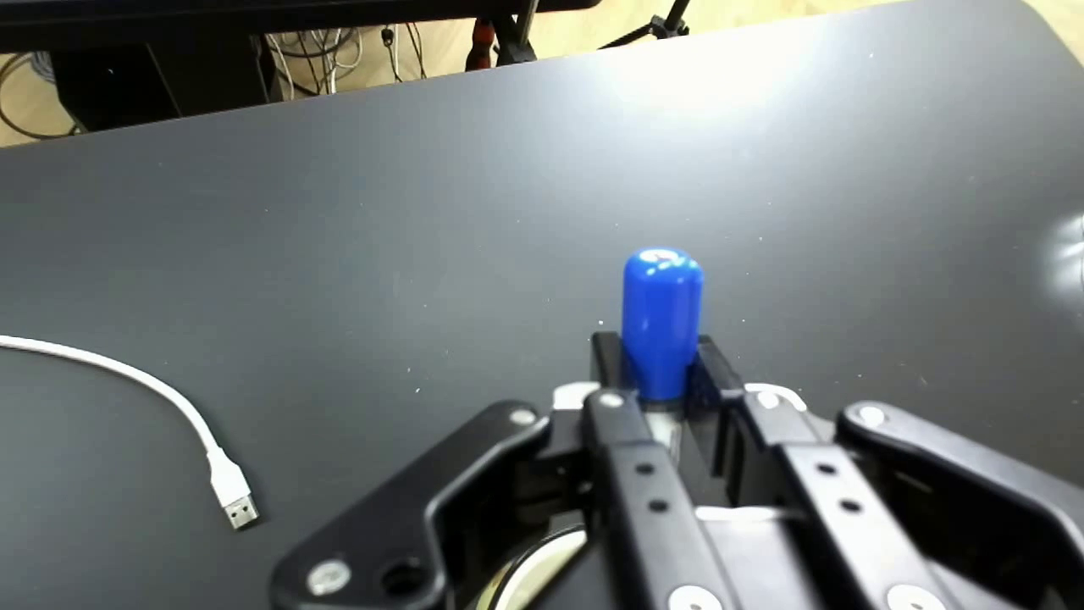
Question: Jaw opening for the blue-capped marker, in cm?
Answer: 1.9 centimetres

